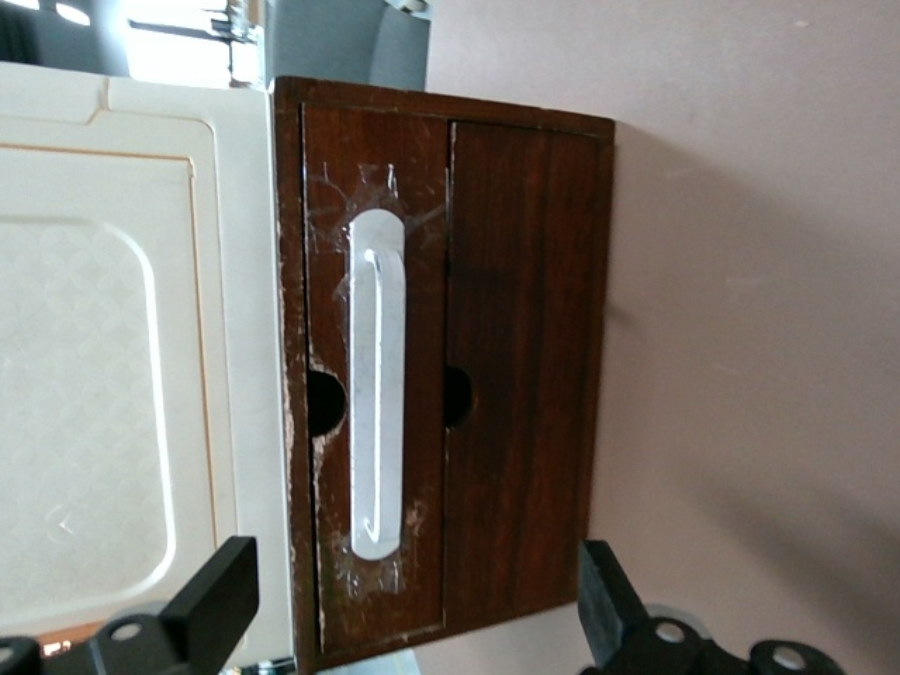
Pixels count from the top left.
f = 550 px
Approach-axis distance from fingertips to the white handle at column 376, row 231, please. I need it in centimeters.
15.1 cm
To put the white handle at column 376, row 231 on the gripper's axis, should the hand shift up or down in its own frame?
up
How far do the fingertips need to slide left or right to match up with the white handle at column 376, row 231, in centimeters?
3.0 cm left
